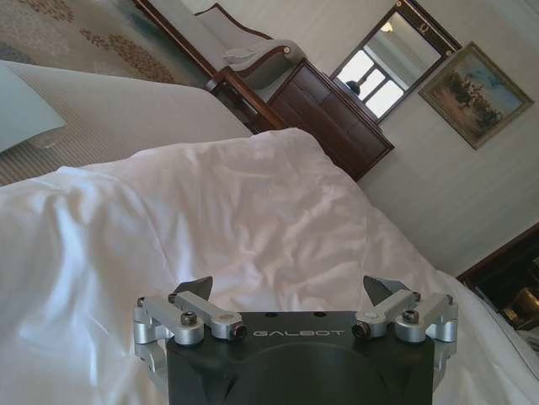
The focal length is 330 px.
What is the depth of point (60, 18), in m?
2.124
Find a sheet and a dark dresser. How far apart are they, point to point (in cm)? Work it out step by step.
Sheet: pixel (257, 213), depth ≈ 66.4 cm
Dark dresser: pixel (309, 101), depth ≈ 309.4 cm
Difference across the image ≈ 107.0 cm
Depth difference = 309.4 - 66.4 = 243.0 cm
Total distance = √(difference across the image² + depth difference²) = √(107.0² + 243.0²) = 265.5 cm
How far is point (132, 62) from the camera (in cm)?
244.4
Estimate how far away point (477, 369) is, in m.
0.923
